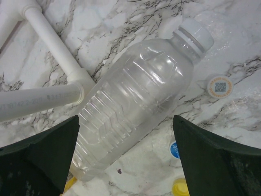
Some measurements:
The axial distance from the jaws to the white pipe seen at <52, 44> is 14.2 cm.
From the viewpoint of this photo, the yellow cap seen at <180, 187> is 24.1 cm away.
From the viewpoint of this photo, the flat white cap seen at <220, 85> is 19.2 cm away.
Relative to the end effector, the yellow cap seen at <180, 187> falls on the right.
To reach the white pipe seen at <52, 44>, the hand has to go left.
